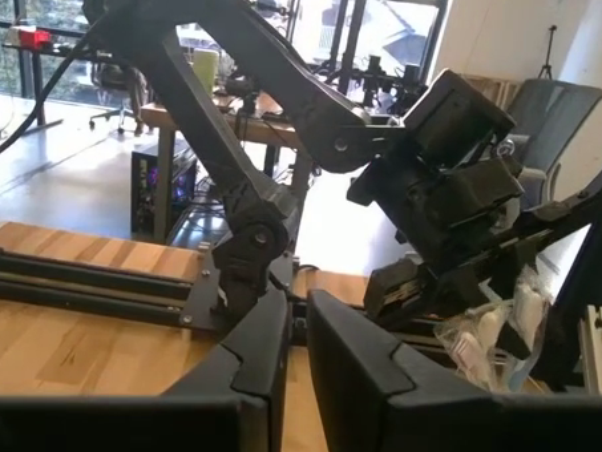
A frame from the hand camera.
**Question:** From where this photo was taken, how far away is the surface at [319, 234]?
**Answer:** around 2.78 m

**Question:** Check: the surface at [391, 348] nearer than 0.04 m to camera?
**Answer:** no

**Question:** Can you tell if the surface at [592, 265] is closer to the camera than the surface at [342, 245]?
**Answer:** yes

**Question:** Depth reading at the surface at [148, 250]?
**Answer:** around 0.63 m

